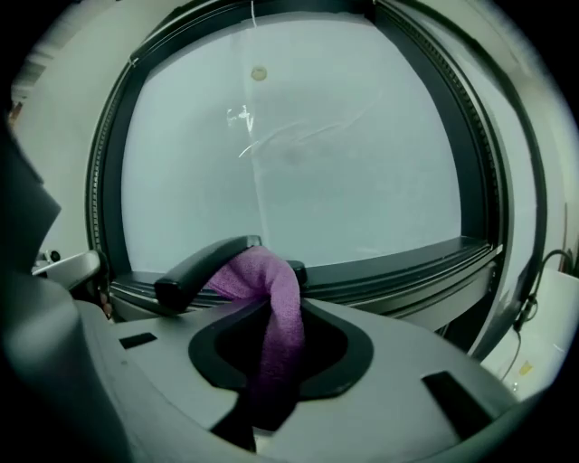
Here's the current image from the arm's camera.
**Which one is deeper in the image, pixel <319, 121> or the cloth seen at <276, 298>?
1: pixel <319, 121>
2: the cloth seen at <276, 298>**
1

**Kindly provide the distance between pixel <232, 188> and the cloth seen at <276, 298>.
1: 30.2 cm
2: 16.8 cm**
2

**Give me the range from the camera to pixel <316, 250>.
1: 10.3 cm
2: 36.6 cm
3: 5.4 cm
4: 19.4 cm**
4

